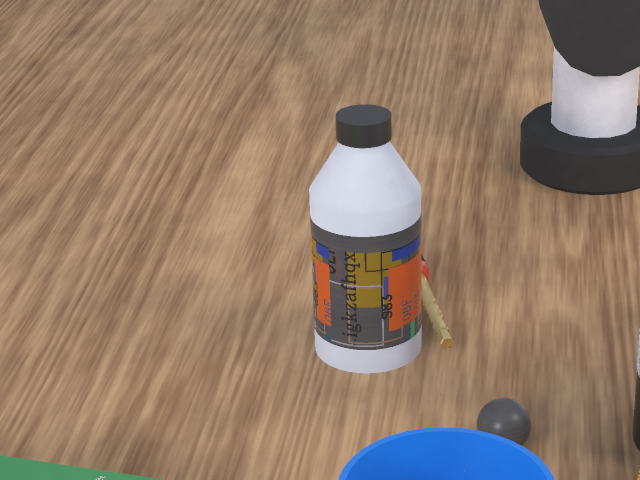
1. how about the ball @ (505,420), is it farther than 0.6 metres from the camera
Answer yes or no.
Yes.
2. the depth at point (617,84)? A rough figure will do.
~1.05 metres.
3. Tell me the distance from the viewpoint to the bottle @ (366,248). A rough figure will do.
~0.83 metres.
4. Now find how far point (415,323) is from the bottle @ (366,248). A rough figure will do.
~0.06 metres.
5. Give me the depth of point (386,80). A rough figure will do.
~1.27 metres.
6. How much distance separates the camera from point (168,158)? A rough figure will do.
~1.14 metres.
